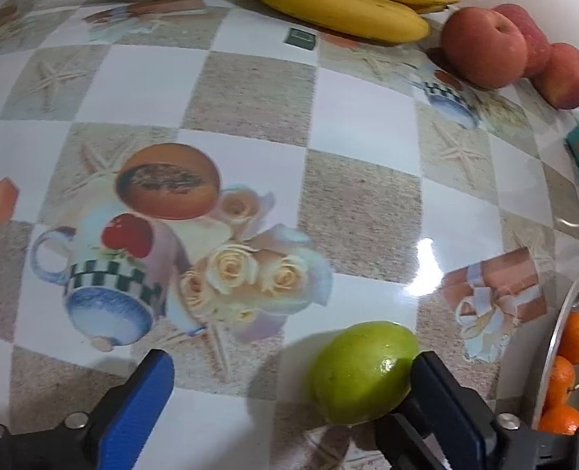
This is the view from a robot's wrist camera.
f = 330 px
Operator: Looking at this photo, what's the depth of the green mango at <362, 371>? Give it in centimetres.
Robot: 10.8cm
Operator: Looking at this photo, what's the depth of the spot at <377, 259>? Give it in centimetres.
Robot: 15.8cm
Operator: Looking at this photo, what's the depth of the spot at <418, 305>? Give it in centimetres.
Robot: 15.5cm
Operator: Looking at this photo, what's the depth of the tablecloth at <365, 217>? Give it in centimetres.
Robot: 16.2cm
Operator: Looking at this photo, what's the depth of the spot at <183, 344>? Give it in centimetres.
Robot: 13.1cm
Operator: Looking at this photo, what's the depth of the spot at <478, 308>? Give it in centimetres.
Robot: 16.1cm
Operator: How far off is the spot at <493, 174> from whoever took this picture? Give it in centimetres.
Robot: 19.3cm
